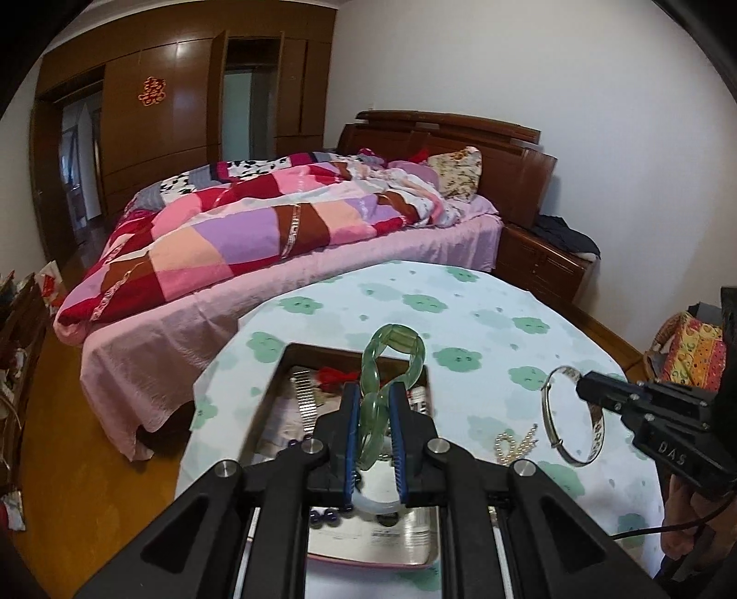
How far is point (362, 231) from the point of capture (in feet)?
3.244

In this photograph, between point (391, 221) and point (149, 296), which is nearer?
point (149, 296)

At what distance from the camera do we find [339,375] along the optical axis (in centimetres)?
28.7

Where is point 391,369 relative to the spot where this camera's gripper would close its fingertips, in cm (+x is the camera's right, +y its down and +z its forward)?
(2.1, 1.8, 15.5)

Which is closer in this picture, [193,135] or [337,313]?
[337,313]

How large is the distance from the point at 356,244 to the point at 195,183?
121.1 cm

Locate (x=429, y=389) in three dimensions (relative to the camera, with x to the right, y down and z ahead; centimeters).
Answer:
(5.6, 6.9, 26.6)

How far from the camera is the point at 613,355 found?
1.247 metres

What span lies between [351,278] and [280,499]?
1.438 ft

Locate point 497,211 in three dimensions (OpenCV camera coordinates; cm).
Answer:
(75.2, -63.5, 149.0)

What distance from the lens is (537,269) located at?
130.9 centimetres

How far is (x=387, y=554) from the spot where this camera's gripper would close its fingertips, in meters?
0.149

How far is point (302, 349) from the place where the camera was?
28.7 cm

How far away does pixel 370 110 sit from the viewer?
2166mm

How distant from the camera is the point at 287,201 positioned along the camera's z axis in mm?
919

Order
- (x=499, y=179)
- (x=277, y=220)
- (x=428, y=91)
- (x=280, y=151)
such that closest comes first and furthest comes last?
(x=277, y=220) → (x=499, y=179) → (x=428, y=91) → (x=280, y=151)

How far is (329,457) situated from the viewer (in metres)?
0.075

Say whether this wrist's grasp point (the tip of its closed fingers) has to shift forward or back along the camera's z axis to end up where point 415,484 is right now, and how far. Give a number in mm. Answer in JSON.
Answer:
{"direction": "back", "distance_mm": 66}

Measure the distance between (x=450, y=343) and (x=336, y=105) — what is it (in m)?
3.382

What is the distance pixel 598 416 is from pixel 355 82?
3.355m

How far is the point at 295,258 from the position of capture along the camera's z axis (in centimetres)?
84.6

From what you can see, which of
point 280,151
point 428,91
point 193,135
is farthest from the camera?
point 280,151

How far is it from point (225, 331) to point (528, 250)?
1.440 metres

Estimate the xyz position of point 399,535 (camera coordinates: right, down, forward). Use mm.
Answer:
(22, 171, 174)

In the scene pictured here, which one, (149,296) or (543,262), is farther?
(543,262)

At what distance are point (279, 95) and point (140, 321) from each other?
9.778 feet

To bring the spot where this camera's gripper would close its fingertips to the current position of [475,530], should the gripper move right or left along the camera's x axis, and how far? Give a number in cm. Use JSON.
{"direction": "right", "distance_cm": 2.2}
